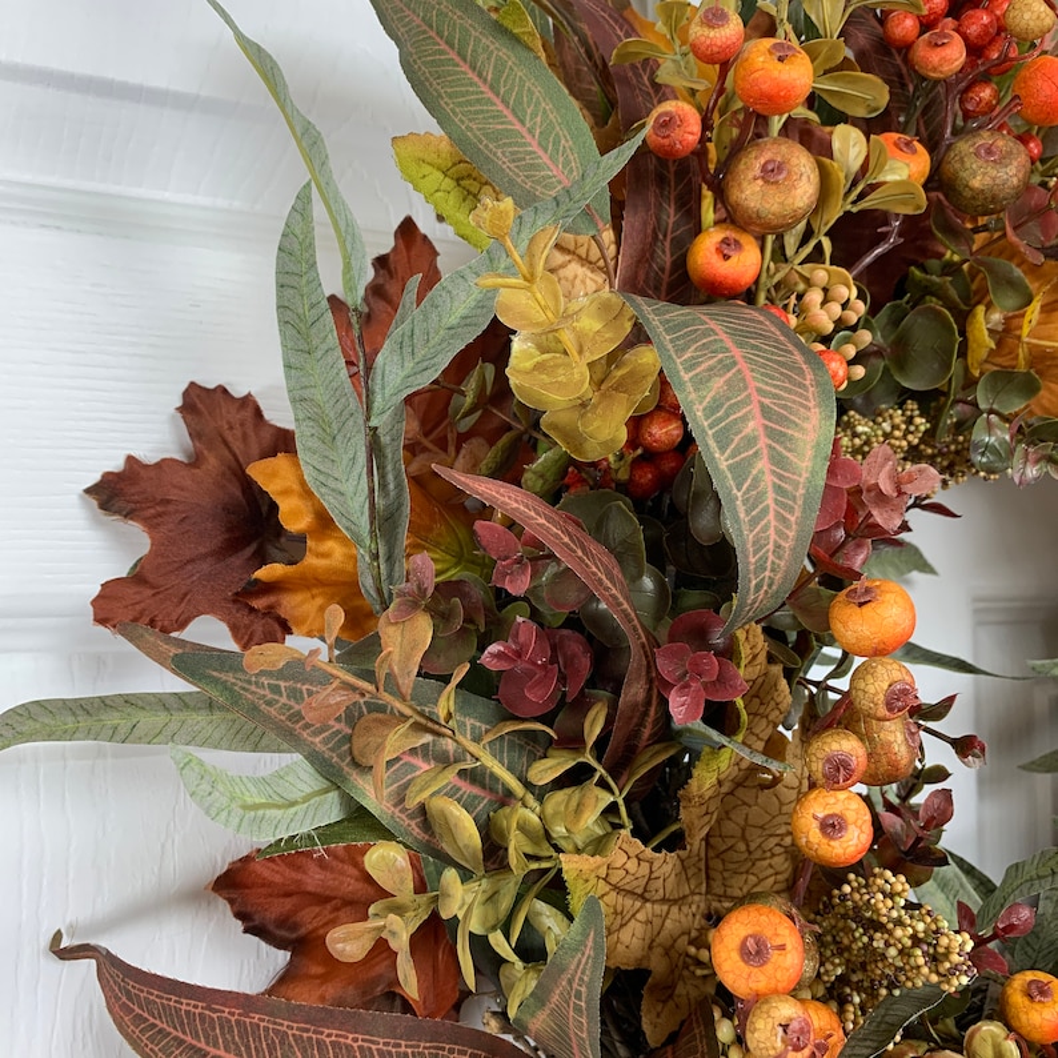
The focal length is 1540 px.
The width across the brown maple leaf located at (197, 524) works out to 7.5 centimeters.
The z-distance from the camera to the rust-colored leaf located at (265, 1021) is 39.2 centimeters.
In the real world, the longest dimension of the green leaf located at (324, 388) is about 11.2 centimeters.
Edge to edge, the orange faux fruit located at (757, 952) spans 2.5 centimeters.
